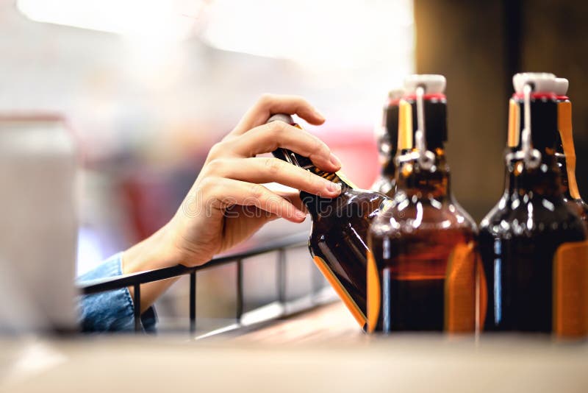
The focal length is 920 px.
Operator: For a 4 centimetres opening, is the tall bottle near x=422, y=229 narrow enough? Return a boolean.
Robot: False
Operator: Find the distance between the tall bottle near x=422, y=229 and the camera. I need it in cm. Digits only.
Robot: 60.4
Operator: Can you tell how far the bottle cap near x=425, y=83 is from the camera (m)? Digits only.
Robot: 0.594
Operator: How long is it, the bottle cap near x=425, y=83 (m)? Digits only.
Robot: 0.027
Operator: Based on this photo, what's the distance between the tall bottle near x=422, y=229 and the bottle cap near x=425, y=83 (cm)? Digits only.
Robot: 9.5
